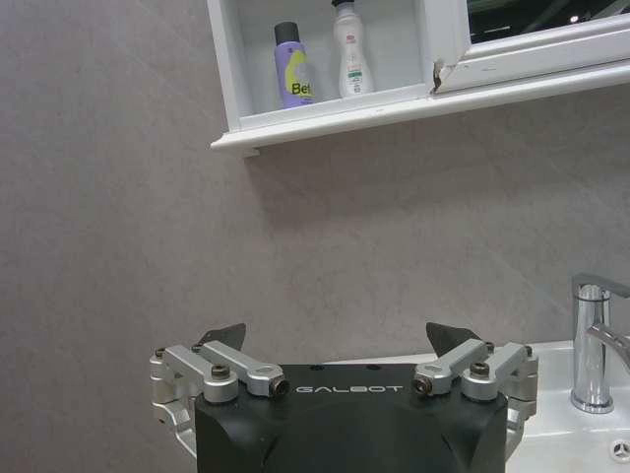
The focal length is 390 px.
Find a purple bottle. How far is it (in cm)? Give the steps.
Location: (296, 86)
Edges: (283, 22), (299, 105)
Size in pixels = √((299 - 283)² + (105 - 22)²) = 85 px
Real size ≈ 11.7 cm
Distance = focal length · real size / size in pixels = 390 · 11.7 / 85 = 53.7 cm
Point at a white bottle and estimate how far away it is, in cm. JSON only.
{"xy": [355, 78], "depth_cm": 54.0}
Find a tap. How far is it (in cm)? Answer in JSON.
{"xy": [596, 337], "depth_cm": 50.4}
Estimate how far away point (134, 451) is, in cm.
74.9
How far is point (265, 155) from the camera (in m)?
0.627
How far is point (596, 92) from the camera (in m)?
0.549
